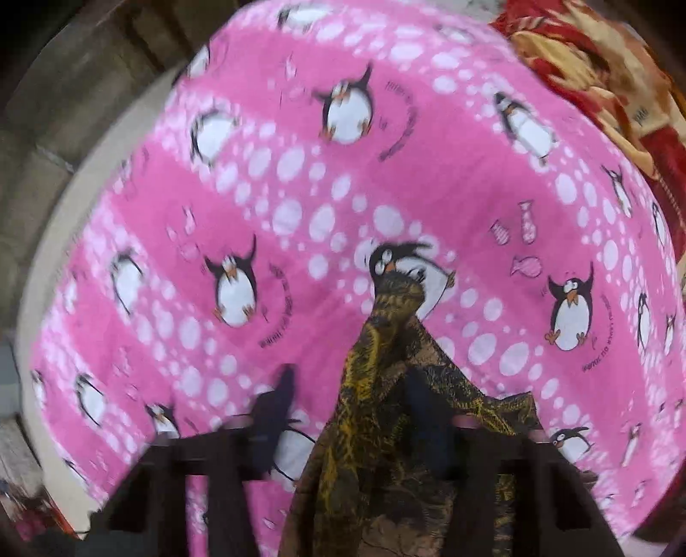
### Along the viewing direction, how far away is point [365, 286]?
about 149 mm

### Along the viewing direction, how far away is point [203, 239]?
about 158 mm

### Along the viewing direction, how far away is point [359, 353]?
about 118 mm

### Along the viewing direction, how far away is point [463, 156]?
about 111 mm

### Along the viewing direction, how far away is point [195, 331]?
about 161 mm

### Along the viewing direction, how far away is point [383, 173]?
about 128 mm

